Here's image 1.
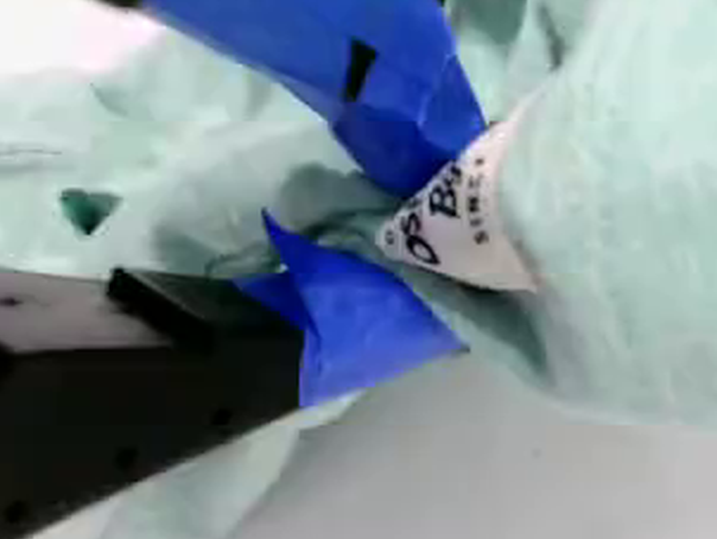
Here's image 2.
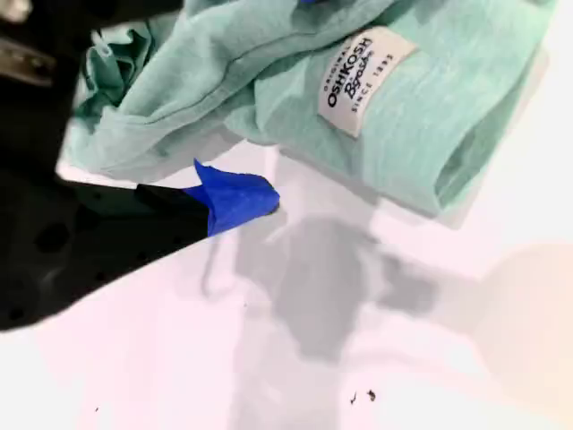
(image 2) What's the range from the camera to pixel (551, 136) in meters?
Approximately 0.095 m.
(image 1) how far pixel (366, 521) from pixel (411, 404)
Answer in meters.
Approximately 0.025 m.
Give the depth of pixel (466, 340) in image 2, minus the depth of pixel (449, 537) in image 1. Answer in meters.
-0.068 m.
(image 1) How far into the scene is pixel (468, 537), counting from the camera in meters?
Approximately 0.172 m.
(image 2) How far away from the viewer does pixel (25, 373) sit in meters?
Approximately 0.266 m.
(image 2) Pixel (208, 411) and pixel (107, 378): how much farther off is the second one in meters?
Approximately 0.044 m.
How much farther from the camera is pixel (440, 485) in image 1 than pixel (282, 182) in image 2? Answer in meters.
0.040 m.
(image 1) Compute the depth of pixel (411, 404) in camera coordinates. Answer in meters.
Approximately 0.191 m.
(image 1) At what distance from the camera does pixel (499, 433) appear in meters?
Approximately 0.176 m.
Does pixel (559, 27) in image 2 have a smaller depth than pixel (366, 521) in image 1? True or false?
True.
